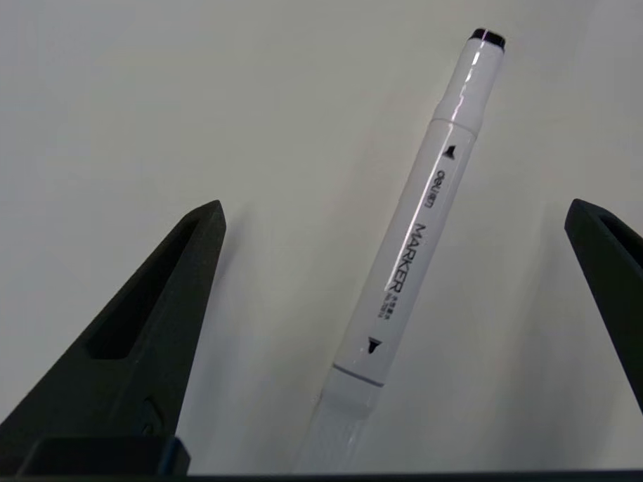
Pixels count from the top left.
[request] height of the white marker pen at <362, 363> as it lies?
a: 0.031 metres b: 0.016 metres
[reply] b
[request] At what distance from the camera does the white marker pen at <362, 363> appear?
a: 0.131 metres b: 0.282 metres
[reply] a
